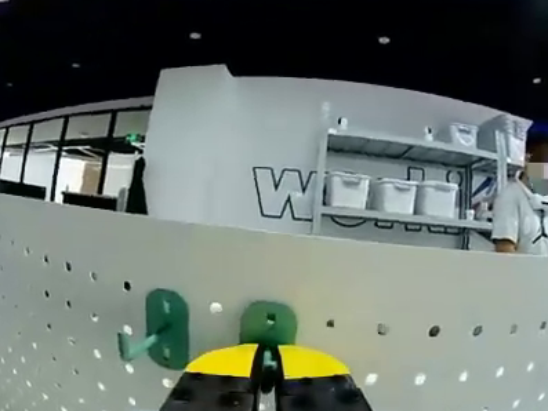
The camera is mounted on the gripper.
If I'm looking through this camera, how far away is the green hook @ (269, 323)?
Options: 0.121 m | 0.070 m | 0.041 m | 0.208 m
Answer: 0.121 m
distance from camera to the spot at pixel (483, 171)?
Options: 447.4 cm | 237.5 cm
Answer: 237.5 cm
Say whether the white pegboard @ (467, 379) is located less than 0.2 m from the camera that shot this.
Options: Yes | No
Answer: Yes
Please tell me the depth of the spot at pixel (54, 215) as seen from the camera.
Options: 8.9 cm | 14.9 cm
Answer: 14.9 cm
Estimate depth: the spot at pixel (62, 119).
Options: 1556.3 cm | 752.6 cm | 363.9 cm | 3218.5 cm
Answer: 363.9 cm
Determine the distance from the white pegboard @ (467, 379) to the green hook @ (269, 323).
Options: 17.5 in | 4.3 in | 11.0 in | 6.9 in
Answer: 4.3 in
